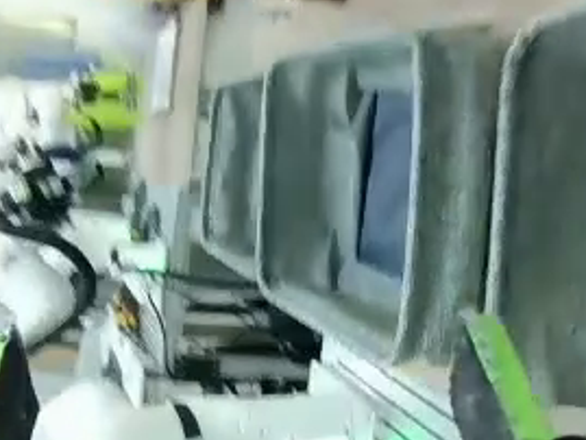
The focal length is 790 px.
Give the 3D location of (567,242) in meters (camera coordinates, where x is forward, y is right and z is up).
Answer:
(0.419, 0.152, -0.015)

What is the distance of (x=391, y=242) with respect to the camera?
0.69 meters

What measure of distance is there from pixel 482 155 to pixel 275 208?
294 mm

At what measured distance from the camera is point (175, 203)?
252.0 cm

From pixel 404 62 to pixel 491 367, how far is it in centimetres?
47.0

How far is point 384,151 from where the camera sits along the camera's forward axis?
71.0 cm

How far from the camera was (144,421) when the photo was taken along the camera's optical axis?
0.98 m

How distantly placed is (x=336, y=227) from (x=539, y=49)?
394 millimetres

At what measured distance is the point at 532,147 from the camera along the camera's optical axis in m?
0.40

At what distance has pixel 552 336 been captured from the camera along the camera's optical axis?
413 millimetres

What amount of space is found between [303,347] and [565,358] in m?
2.17

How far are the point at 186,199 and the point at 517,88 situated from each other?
7.033 ft

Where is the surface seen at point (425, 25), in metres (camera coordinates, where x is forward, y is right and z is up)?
(0.668, 0.118, 0.168)

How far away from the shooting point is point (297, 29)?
1005 mm

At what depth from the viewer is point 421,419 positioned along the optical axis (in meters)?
0.91

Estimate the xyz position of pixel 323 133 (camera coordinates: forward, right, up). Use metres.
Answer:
(0.754, 0.030, 0.082)

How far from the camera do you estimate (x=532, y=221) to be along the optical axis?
40.7 centimetres

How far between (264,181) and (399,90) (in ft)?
0.50
